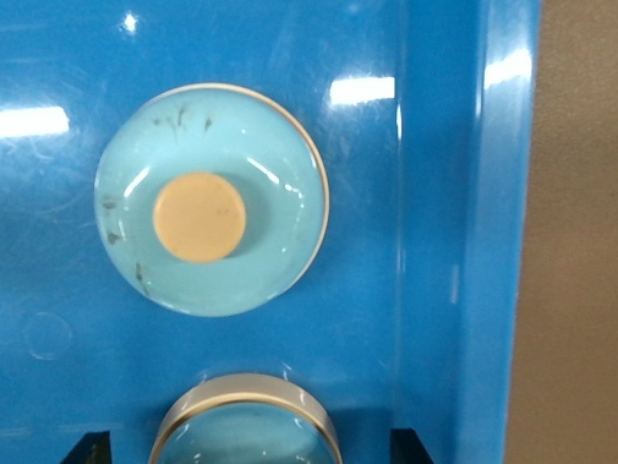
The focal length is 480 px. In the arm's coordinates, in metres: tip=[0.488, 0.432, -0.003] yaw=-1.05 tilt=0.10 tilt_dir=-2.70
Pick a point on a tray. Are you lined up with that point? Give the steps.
Tray: at (25, 347)
Going straight down, the gripper lands at: (250, 438)
Error right in the image: about -0.071 m
Error up in the image: about 0.036 m
Image right, in the arm's axes = (cos(yaw), sin(yaw)) = (cos(-1.05), sin(-1.05)) = (0.498, -0.867)
Image up, in the arm's axes = (-sin(yaw), cos(yaw)) = (0.867, 0.498)
Move = error right * image right + error up * image up = -0.071 * (0.498, -0.867) + 0.036 * (0.867, 0.498) = (-0.004, 0.079) m
New position = tip + move = (0.488, 0.432) + (-0.004, 0.079) = (0.484, 0.511) m
Distance to move = sqrt((-0.004)^2 + 0.079^2) = 0.079 m
Lined up (within 0.02 m)? 0.079 >= 0.02, so no
